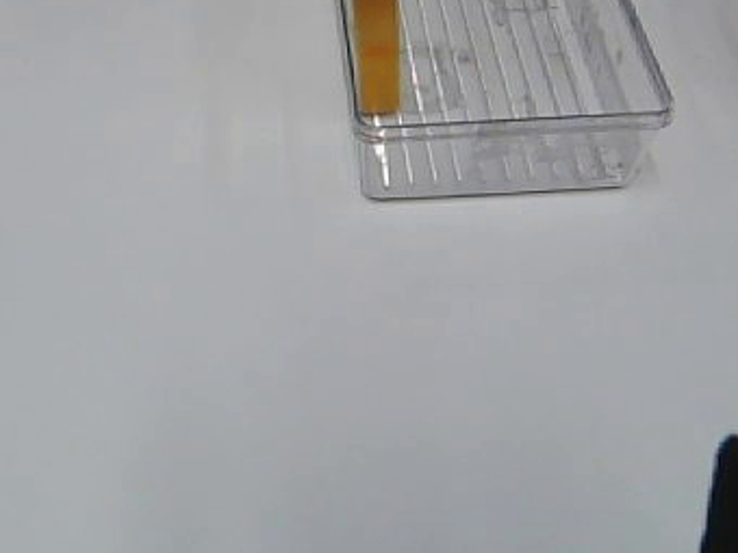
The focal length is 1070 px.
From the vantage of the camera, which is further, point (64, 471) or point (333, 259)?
point (333, 259)

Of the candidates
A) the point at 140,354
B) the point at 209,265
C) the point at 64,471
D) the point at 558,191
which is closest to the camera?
the point at 64,471

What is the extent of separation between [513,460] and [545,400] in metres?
0.030

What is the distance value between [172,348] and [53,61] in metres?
0.190

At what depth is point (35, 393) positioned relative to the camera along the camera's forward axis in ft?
1.343

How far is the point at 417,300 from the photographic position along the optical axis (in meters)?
0.448

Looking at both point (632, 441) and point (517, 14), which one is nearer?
point (632, 441)

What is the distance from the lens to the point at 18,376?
414 mm

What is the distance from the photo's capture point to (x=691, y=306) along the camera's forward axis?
0.453 meters

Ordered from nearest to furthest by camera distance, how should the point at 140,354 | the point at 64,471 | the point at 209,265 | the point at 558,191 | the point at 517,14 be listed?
the point at 64,471, the point at 140,354, the point at 209,265, the point at 558,191, the point at 517,14

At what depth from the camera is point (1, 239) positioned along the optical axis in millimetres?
456

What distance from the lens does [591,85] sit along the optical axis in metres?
0.533

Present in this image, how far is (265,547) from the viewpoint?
0.376 m

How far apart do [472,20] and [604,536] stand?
0.938ft

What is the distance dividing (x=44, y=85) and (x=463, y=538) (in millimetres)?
301

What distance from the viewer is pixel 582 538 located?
0.386 m

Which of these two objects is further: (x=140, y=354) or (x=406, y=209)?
(x=406, y=209)

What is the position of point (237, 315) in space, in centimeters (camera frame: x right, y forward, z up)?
(-5.4, 43.8, -1.6)

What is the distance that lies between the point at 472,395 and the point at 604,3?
0.215m

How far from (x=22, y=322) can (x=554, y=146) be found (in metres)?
0.237

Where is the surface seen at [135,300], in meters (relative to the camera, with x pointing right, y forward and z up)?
(-0.097, 0.440, -0.010)

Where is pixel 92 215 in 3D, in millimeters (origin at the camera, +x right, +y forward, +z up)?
(-123, 467, 27)

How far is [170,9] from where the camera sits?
0.560 m
